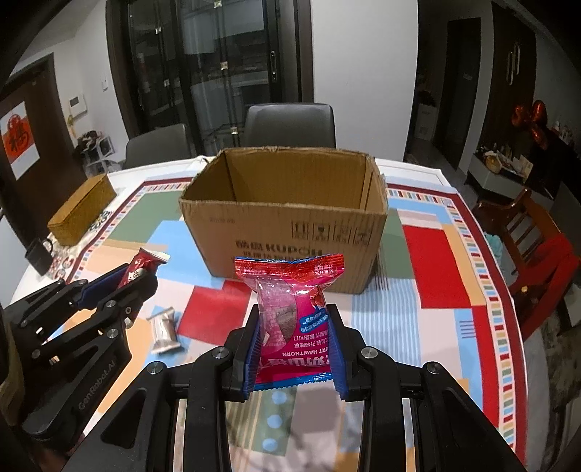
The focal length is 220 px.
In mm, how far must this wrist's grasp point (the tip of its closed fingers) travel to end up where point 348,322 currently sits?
178

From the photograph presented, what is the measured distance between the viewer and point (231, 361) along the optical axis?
0.075 m

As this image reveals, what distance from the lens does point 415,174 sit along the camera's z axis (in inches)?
21.57

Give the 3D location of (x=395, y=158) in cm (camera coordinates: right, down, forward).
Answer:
(66.0, -59.2, 126.2)

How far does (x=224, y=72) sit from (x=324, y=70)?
0.663m

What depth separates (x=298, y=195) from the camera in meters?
0.364

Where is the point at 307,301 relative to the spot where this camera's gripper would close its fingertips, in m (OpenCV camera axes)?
(0.006, -0.011, -0.019)

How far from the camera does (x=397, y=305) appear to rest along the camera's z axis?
28.8 centimetres

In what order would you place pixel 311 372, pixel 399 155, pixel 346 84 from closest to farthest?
1. pixel 311 372
2. pixel 346 84
3. pixel 399 155

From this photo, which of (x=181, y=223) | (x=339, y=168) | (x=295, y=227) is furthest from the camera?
(x=181, y=223)

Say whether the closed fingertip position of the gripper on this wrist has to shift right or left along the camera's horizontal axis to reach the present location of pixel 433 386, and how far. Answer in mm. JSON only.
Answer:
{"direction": "right", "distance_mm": 47}

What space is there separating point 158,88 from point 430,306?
205.3cm

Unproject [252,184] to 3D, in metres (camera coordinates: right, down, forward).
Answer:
(-0.070, -0.110, 0.362)

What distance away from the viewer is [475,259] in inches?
13.06

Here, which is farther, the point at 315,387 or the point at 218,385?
the point at 315,387

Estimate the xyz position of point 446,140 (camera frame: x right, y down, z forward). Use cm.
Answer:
(209.5, -150.6, 228.7)

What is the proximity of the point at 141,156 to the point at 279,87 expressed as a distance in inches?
36.06

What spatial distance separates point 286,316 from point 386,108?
4.504 feet

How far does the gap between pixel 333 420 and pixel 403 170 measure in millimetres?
619

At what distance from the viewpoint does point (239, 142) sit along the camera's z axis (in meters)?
1.486

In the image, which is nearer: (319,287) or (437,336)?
(319,287)

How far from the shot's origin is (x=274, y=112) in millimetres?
794

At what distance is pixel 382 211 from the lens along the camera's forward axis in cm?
19.7

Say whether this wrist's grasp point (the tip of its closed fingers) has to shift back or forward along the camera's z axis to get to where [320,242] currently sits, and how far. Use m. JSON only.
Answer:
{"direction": "forward", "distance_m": 0.105}

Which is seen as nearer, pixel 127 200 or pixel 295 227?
pixel 295 227

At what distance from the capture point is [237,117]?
1345 mm

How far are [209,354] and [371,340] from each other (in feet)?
0.786
